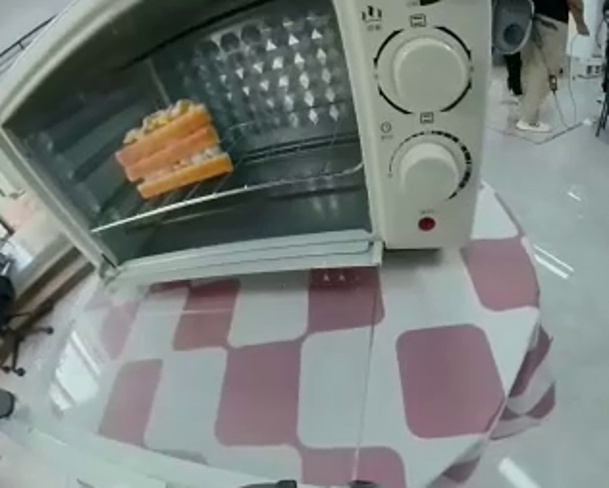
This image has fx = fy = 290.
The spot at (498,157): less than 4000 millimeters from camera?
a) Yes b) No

a) Yes

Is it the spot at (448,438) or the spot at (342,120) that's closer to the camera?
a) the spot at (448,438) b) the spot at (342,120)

a) the spot at (448,438)

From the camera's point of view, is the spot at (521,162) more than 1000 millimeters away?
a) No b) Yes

b) Yes

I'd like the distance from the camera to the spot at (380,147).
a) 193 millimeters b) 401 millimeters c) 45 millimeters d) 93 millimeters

a) 193 millimeters

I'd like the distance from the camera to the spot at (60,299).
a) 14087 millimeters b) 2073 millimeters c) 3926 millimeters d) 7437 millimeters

b) 2073 millimeters

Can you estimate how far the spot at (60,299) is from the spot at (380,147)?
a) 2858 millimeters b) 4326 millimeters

a) 2858 millimeters

